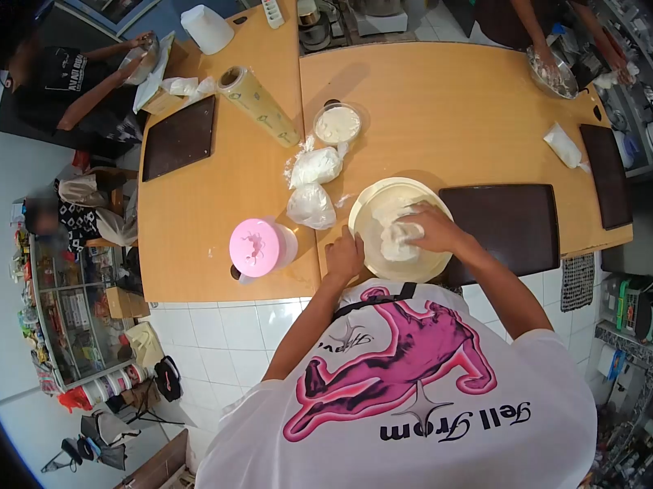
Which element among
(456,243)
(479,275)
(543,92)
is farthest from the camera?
(543,92)

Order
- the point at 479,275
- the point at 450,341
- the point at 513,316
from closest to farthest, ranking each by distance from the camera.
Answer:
the point at 450,341 → the point at 513,316 → the point at 479,275

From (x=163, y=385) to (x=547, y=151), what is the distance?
2761 mm

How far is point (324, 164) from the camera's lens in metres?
0.57

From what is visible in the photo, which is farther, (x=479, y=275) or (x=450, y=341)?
(x=479, y=275)

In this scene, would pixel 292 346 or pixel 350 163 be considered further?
pixel 350 163

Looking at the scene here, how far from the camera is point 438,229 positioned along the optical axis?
0.42 metres

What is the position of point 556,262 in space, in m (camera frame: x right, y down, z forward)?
(0.646, 0.049, 0.482)

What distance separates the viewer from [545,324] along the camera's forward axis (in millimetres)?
268

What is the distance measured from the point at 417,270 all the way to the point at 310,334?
28.7cm

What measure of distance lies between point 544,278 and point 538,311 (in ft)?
4.19

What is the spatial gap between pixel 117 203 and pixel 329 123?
60.37 inches

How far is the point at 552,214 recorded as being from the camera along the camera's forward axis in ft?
1.59

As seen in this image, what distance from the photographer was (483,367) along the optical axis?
0.21 meters

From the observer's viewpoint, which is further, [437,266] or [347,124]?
[347,124]

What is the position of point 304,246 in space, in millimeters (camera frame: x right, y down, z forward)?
(-55, 6, 640)

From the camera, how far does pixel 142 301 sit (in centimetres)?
160.3

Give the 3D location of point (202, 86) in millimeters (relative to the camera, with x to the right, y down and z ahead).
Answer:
(-433, -532, 650)

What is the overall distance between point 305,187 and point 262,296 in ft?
1.04

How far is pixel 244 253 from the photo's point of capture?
1.622 feet

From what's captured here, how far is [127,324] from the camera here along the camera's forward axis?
1582 mm

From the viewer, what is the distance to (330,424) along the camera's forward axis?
0.19 metres

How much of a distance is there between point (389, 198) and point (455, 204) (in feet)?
1.80
